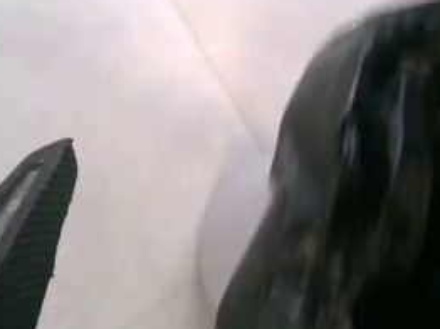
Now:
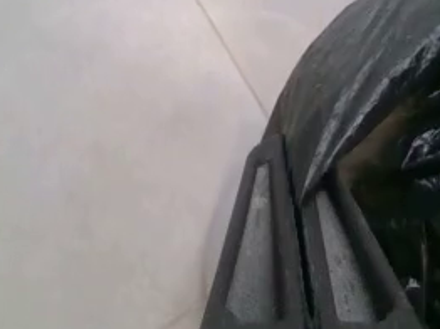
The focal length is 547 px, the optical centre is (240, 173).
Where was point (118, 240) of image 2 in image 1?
[125, 232]
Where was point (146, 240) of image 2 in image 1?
[149, 233]
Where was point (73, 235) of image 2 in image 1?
[89, 226]
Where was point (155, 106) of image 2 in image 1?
[159, 124]
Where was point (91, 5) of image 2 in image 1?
[109, 41]
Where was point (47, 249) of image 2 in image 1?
[68, 237]
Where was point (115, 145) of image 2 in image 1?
[125, 154]
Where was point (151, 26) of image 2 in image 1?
[158, 59]
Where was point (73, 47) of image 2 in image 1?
[94, 75]
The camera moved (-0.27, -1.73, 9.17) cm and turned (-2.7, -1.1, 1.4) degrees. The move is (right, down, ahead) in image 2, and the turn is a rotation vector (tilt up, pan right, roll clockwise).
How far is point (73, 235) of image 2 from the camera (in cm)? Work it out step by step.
Match in image 1: (89, 226)
Lens distortion: small
Without the rotation = (89, 226) rotated by (2.7, 1.1, -1.4) degrees = (102, 203)
Shift in y = 203 - 235 = -32 px
Pixels from centre = 203 - 173 = 30 px
Depth = (focal length * move down - pixels from centre * move ahead) / shift = (547 * (-1.73) - 30 * 9.17) / (-32) = (-946.31 - 275.1) / (-32) = -1221.41 / (-32) = 38.2 cm
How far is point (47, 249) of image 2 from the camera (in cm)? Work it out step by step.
Match in image 1: (68, 237)
Lens distortion: small
Without the rotation = (68, 237) rotated by (2.7, 1.1, -1.4) degrees = (82, 215)
Shift in x = 82 - 47 = 35 px
Pixels from centre = 82 - 240 = -158 px
Depth = (focal length * move right - pixels from centre * move ahead) / shift = (547 * (-0.27) - (-158) * 9.17) / 35 = (-147.69 - (-1448.86)) / 35 = 1301.17 / 35 = 37.2 cm
